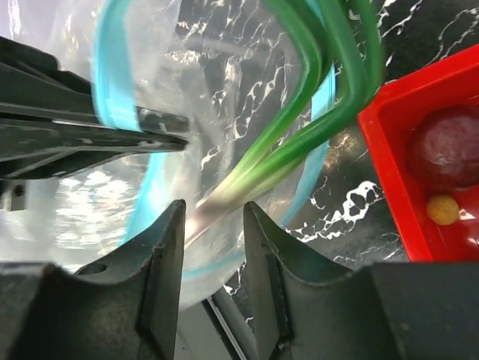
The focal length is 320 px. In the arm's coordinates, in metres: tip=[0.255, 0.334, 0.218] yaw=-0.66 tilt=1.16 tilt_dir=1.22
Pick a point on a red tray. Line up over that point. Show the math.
Red tray: at (448, 83)
Spot straight below the gripper: (338, 217)
Offset right in the image ≈ 0.099 m
Offset up in the image ≈ 0.083 m
Image right, in the arm's axes = (cos(yaw), sin(yaw)) = (cos(-0.66), sin(-0.66)) = (0.790, -0.613)
Image up, in the arm's axes = (-sin(yaw), cos(yaw)) = (0.613, 0.790)
Move = offset right × image right + offset up × image up = 0.099 × (0.790, -0.613) + 0.083 × (0.613, 0.790) = (0.129, 0.005) m
New position = tip + move = (0.255, 0.334) + (0.129, 0.005) = (0.384, 0.339) m
Length of the move = √(0.129² + 0.005²) = 0.129 m
Lined up to begin with (within 0.02 m)? 0.129 ≥ 0.02, so no
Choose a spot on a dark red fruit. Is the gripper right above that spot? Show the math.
Dark red fruit: at (443, 149)
Spot straight below the gripper: (338, 217)
Offset right in the image ≈ 0.090 m
Offset up in the image ≈ 0.042 m
Image right, in the arm's axes = (cos(yaw), sin(yaw)) = (cos(-0.66), sin(-0.66)) = (0.790, -0.613)
Image up, in the arm's axes = (-sin(yaw), cos(yaw)) = (0.613, 0.790)
Move = offset right × image right + offset up × image up = 0.090 × (0.790, -0.613) + 0.042 × (0.613, 0.790) = (0.097, -0.022) m
New position = tip + move = (0.255, 0.334) + (0.097, -0.022) = (0.352, 0.312) m
Length of the move = √(0.097² + (-0.022)²) = 0.099 m
Lined up (within 0.02 m)? 0.099 ≥ 0.02, so no
